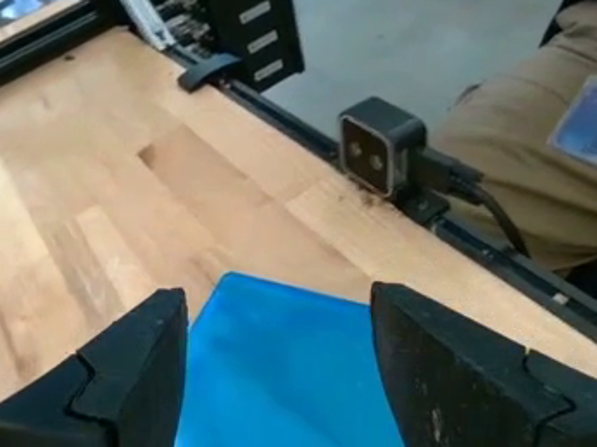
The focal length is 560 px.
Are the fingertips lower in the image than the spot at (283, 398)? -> No.
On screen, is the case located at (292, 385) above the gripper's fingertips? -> No.
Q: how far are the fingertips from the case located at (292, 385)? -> It's 6.4 in.
